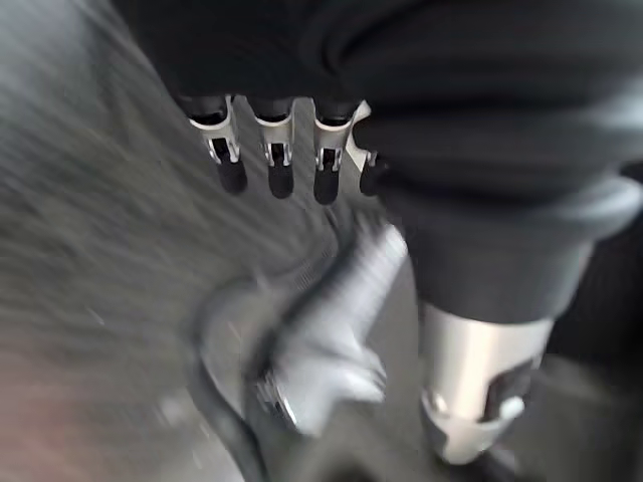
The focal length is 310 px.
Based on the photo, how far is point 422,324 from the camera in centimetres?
6.9

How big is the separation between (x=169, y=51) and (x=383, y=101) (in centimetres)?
5.0

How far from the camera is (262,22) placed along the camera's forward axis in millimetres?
63

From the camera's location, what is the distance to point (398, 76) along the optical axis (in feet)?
0.16

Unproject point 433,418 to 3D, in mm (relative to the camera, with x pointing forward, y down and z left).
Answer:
(72, 36, -24)

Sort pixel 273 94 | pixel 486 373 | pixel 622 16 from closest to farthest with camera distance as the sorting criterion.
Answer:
pixel 622 16 → pixel 486 373 → pixel 273 94

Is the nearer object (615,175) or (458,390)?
(615,175)

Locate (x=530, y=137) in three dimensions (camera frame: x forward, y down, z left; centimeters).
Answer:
(3.9, -1.5, -2.5)

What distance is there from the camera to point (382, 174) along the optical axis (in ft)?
0.21

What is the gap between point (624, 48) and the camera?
34 mm

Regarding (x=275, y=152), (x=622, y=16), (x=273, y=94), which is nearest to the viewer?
(x=622, y=16)

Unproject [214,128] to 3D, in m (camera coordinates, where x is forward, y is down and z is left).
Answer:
(0.135, -0.056, 0.049)

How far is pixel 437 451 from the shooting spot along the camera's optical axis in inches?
2.98

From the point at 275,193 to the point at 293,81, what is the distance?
4.92 inches

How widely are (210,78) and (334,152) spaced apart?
9.2 centimetres

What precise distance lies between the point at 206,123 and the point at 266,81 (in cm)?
6.7

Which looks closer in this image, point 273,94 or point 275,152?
point 273,94

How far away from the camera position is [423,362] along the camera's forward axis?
0.230 ft

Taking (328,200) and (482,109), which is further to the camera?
(328,200)

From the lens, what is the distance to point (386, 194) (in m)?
0.06

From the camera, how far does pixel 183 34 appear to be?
0.215 ft

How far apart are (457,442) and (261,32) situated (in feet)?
0.32

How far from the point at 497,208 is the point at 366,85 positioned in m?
0.03
